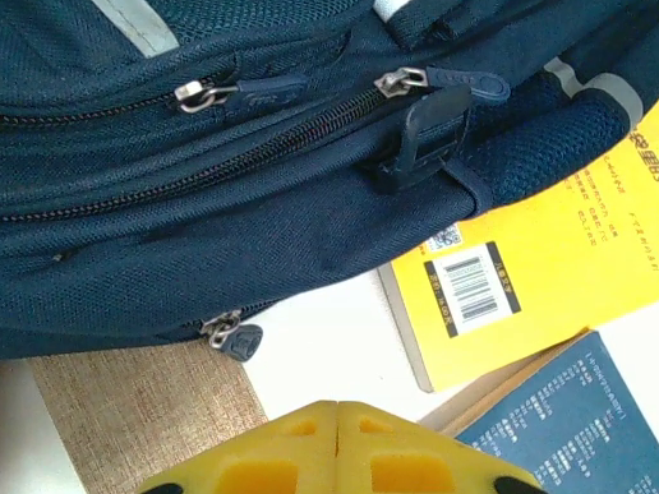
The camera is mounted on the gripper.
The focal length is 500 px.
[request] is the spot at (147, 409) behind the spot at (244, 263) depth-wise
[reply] Yes.
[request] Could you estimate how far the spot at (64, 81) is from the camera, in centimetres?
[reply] Depth: 11.3 cm.
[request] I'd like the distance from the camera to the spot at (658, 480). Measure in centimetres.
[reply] Roughly 22.4 cm.
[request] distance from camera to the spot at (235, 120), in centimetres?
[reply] Its depth is about 13.9 cm.
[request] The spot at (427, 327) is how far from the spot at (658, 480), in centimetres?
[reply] Around 12.9 cm.
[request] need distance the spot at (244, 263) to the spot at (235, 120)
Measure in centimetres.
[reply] Roughly 4.0 cm in a straight line.
